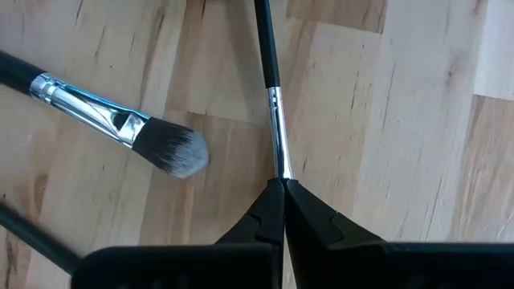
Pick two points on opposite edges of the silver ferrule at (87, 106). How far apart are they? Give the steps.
Actual span ≈ 4.7 cm
Endpoints: (34, 79), (139, 132)
Apparent span = sqrt((139 - 34)^2 + (132 - 79)^2) = 118 px
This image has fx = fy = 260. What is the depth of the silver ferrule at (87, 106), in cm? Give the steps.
Depth = focal length * actual span / apparent span = 260 * 4.7 / 118 = 10.4 cm
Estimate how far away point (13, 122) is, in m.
0.11
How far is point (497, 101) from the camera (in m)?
0.11
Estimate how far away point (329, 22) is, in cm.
11.4
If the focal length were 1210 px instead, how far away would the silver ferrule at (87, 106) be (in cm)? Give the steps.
Depth = focal length * actual span / apparent span = 1210 * 4.7 / 118 = 48.2 cm
